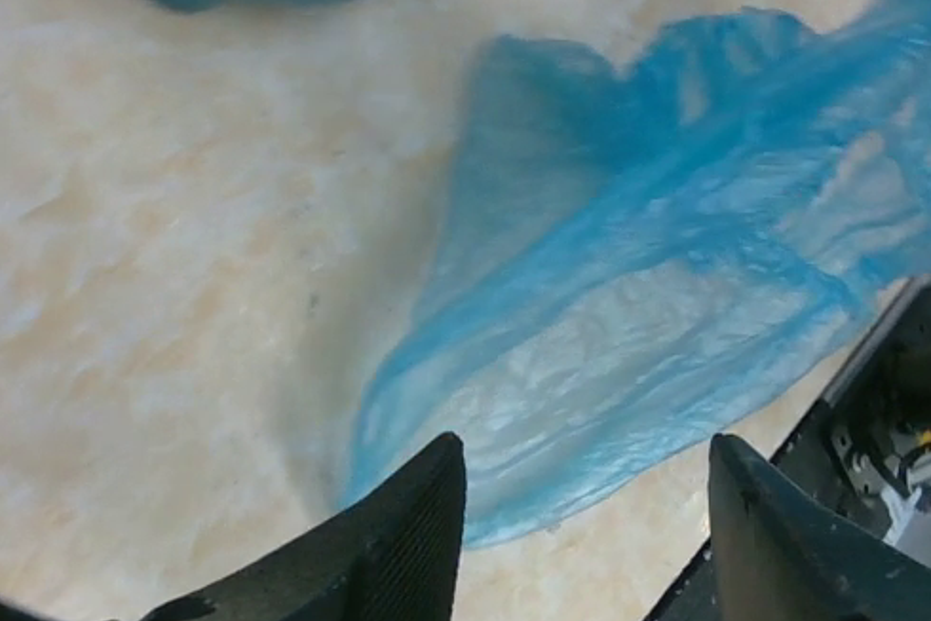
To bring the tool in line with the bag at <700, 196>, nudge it right.
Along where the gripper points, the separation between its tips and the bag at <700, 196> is 179 mm.
